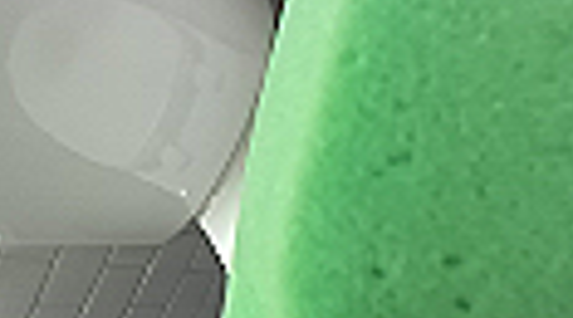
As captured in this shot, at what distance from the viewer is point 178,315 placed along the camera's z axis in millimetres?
813

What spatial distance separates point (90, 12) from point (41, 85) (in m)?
0.072

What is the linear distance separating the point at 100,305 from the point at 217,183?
37.7cm

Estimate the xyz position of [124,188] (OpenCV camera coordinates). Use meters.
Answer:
(-0.163, 0.030, 0.422)

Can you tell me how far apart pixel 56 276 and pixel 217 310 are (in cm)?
35.5

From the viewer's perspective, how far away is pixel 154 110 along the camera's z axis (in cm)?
40.4

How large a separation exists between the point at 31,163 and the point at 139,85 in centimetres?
11.6

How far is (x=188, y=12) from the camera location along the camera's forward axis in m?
0.397

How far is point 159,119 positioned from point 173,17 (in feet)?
0.313

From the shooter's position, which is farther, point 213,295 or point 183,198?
point 213,295

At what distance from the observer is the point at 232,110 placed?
448 mm

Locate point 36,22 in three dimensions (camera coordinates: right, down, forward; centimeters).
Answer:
(-19.3, -10.6, 32.6)

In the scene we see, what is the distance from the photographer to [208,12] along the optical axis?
409 mm

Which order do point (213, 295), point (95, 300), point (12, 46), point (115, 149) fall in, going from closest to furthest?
1. point (12, 46)
2. point (115, 149)
3. point (95, 300)
4. point (213, 295)

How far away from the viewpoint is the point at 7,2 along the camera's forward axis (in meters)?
0.310

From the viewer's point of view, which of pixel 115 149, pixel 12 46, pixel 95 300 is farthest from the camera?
pixel 95 300

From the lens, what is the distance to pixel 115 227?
1.456ft

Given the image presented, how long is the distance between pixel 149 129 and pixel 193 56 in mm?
82

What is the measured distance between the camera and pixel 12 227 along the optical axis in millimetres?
389

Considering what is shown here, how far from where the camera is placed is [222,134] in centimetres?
45.5

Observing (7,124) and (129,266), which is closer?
(7,124)

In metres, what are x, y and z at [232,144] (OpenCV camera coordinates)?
(-0.059, -0.016, 0.467)
